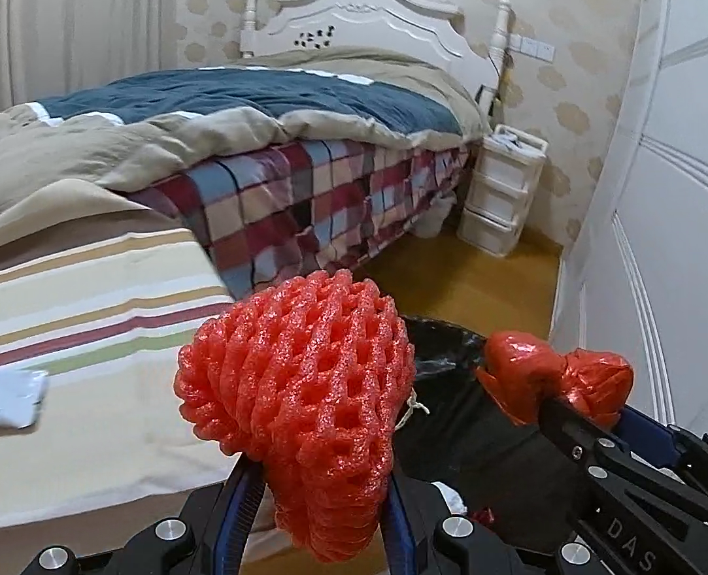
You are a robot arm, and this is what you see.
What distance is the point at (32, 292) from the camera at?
The camera is 229 mm from the point at (32, 292).
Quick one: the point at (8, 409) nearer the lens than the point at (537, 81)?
yes
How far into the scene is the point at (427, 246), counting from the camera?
1754 mm.
